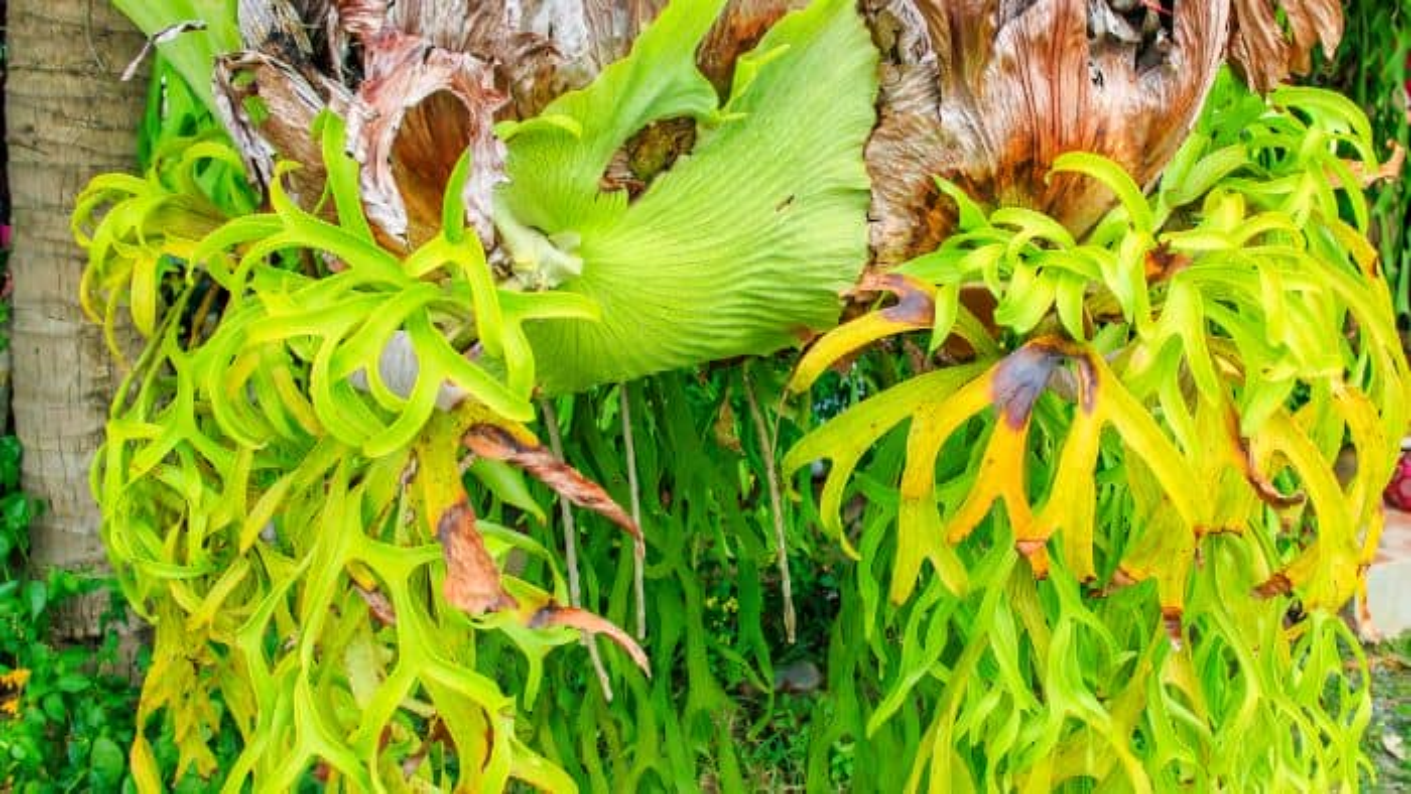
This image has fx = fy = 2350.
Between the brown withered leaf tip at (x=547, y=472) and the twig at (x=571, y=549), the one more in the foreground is the brown withered leaf tip.
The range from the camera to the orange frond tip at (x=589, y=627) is 6.2 ft.
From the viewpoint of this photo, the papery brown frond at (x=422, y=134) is 6.3 ft away.
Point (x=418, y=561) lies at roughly 6.2 ft from the camera.
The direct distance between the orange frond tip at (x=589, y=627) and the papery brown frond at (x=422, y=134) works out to 1.4 ft.
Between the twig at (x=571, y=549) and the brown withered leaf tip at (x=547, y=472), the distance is 1.1 ft.
